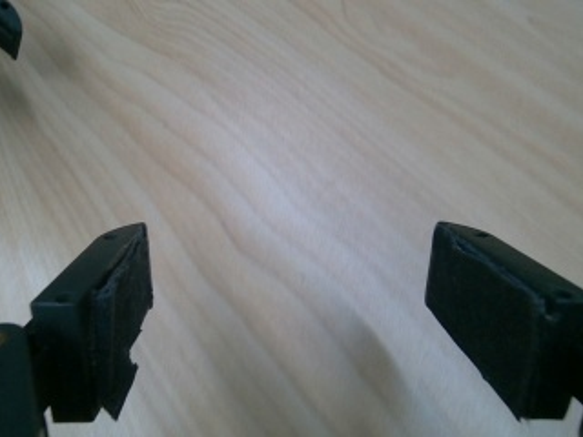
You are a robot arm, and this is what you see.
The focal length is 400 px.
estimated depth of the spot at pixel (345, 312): 131mm.
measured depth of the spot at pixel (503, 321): 76mm.
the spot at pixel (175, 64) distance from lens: 191mm.
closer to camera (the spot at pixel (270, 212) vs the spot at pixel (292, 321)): The spot at pixel (292, 321).
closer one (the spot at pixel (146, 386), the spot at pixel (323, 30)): The spot at pixel (146, 386).
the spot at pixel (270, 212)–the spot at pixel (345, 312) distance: 45mm.
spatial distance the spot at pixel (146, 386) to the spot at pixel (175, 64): 148mm.
